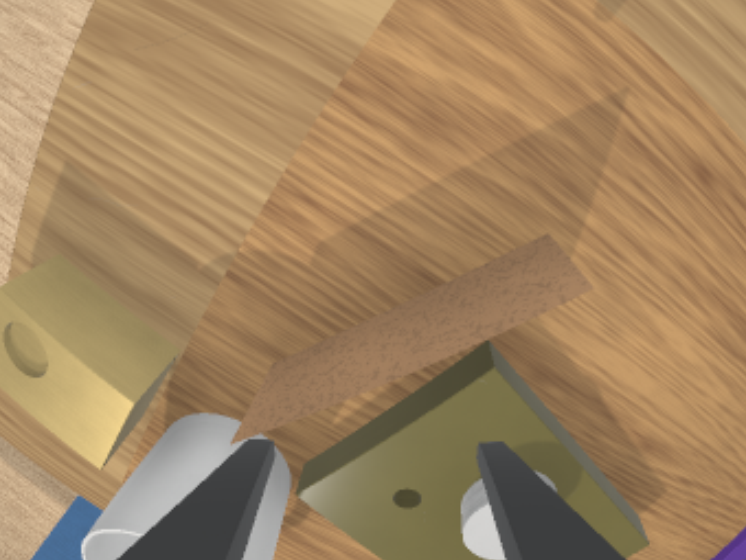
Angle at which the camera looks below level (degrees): 68
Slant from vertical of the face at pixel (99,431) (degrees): 90
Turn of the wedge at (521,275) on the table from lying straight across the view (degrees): 29
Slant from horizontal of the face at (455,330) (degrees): 90
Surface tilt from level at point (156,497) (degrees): 88
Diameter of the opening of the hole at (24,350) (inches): 1.2
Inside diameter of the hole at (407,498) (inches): 0.6
